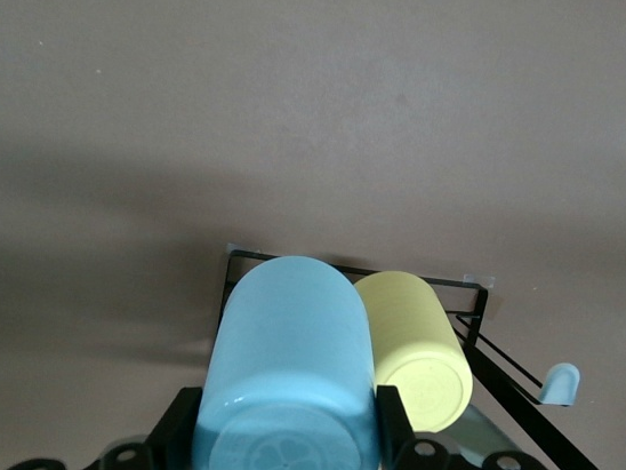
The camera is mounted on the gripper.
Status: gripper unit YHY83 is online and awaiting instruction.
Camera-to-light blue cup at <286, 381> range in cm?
12.9
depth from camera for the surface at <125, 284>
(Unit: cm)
35.6
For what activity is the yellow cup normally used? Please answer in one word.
Drinking
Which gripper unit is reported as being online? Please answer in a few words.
Unit YHY83
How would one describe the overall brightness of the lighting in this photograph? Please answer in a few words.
Rather dim and subdued
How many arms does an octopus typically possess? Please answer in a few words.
Eight arms
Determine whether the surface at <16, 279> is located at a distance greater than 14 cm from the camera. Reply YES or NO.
YES
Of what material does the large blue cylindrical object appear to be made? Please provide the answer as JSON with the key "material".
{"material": "plastic"}
